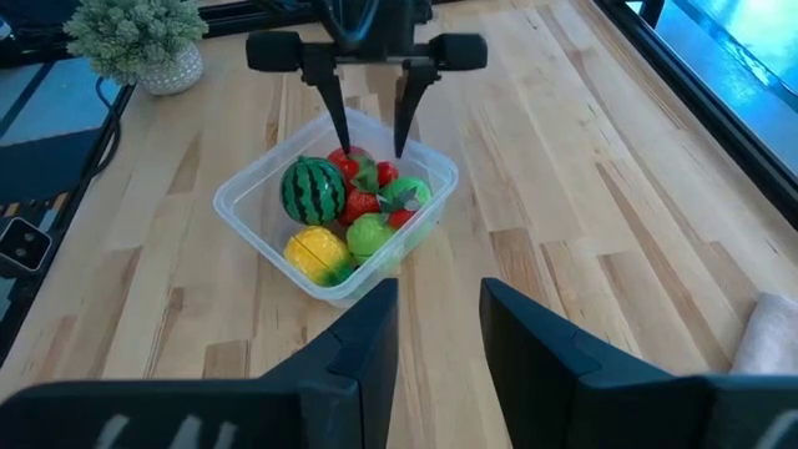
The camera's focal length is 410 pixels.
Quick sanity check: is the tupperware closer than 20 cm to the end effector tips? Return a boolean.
False
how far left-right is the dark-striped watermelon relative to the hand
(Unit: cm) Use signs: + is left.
+9.7
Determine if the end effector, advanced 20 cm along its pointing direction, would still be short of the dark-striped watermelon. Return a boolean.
True
